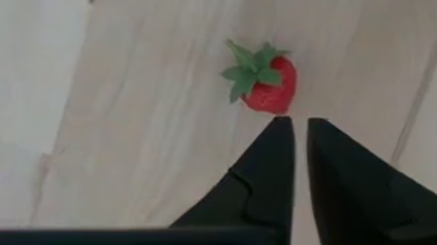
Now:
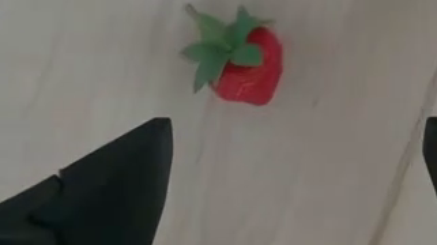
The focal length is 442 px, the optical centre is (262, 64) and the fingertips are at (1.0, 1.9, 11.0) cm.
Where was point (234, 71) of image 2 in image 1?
[260, 88]
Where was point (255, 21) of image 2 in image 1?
[276, 51]
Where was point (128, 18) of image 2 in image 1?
[183, 47]
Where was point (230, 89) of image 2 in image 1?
[257, 101]
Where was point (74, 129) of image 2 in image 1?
[138, 129]
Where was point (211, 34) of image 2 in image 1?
[244, 61]
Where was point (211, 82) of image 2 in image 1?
[244, 96]
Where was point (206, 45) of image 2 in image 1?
[240, 69]
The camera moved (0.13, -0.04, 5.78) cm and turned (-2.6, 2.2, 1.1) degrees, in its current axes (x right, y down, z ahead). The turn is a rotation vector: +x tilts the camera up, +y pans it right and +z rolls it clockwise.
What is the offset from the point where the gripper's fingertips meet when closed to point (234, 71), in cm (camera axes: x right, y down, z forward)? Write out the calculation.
In image 1: (260, 88)
Lens distortion: small
With the camera's turn undone = (260, 88) rotated by (2.6, -2.2, -1.1) degrees = (243, 68)
Disparity in x = 243 - 234 = 9 px, too small to triangulate
Depth ≈ 15.6 cm
Right of the camera = (x - centre x) · depth / focal length = (234 - 262) · 15.6 / 442 = -1.0 cm
Down from the camera = (y - centre y) · depth / focal length = (71 - 64) · 15.6 / 442 = 0.2 cm
Offset = (right, down, depth) - fingertips = (-1.0, 0.2, 15.6) - (1.0, 1.9, 11.0) = (-2.0, -1.7, 4.6) cm
Between the fingers? no
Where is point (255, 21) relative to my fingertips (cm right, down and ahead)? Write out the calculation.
In image 1: (276, 51)
Lens distortion: small
With the camera's turn undone = (276, 51) rotated by (2.6, -2.2, -1.1) degrees = (259, 31)
Disparity in y = 31 - 21 = 10 px
Pixels from centre = 31 - 64 = -33 px
Depth = (focal length · move down - pixels from centre · move ahead) / disparity = (442 · (-0.04) - (-33) · 5.78) / 10 = (-17.68 - (-190.74)) / 10 = 173.06 / 10 = 17.3 cm
Right of the camera = (x - centre x) · depth / focal length = (255 - 262) · 17.3 / 442 = -0.3 cm
Down from the camera = (y - centre y) · depth / focal length = (21 - 64) · 17.3 / 442 = -1.7 cm
Offset = (right, down, depth) - fingertips = (-0.3, -1.7, 17.3) - (1.0, 1.9, 11.0) = (-1.3, -3.6, 6.3) cm
Between the fingers? no
